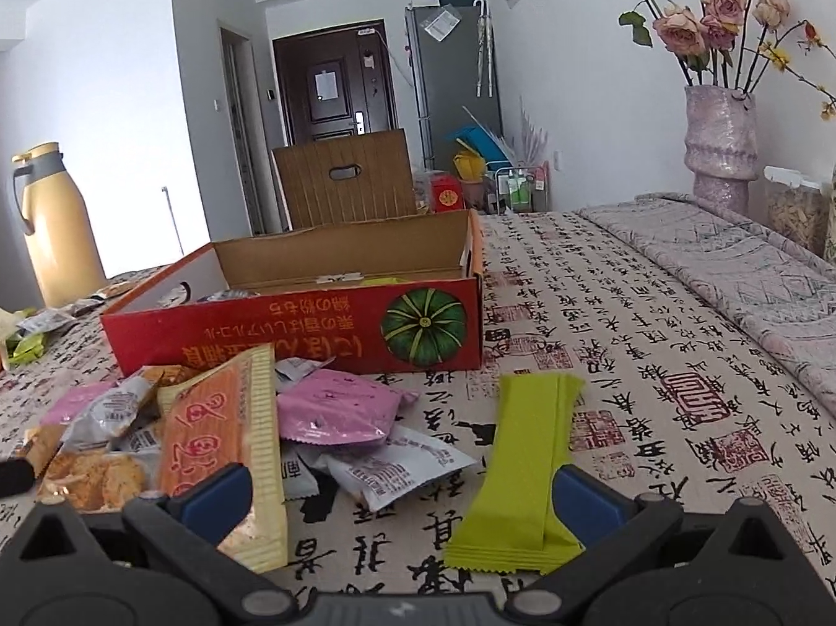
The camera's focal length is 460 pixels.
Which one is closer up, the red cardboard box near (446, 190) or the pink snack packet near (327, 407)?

pink snack packet

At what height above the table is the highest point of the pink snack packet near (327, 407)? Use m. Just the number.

0.037

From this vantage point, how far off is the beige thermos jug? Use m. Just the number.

0.632

